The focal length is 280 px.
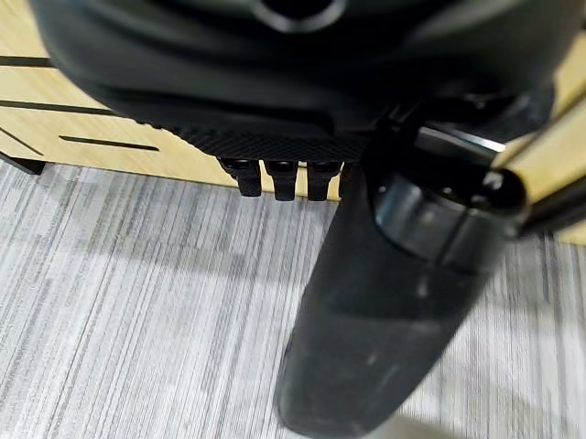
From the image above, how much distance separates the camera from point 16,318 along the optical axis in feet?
2.05

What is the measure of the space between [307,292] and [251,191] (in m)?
0.10

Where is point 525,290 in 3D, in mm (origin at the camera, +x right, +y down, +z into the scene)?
(445, 121, 574)

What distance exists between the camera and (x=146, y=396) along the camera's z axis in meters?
0.56

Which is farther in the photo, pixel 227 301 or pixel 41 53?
pixel 227 301

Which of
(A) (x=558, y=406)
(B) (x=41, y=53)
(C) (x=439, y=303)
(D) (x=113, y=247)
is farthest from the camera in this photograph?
(D) (x=113, y=247)

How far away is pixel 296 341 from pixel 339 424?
3.2 cm

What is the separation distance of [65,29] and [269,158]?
0.05 m

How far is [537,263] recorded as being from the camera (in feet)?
1.93

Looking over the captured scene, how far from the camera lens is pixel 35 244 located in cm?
67.9

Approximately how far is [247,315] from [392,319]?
0.59m

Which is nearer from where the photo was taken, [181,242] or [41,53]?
[41,53]

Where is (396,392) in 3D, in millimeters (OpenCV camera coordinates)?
(23, 43, 74)

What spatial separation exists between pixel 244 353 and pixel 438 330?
592mm

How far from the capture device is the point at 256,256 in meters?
0.64

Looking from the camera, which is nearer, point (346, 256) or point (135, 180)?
point (346, 256)

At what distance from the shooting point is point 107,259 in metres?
0.66

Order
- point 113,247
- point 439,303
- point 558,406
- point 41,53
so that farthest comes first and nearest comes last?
point 113,247
point 558,406
point 41,53
point 439,303

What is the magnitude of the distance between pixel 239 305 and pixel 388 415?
56.4 centimetres

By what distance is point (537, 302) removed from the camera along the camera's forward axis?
0.57 metres

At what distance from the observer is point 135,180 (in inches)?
28.18

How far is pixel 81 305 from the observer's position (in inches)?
24.67

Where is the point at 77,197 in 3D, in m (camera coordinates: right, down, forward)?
(-0.599, -0.090, 0.712)
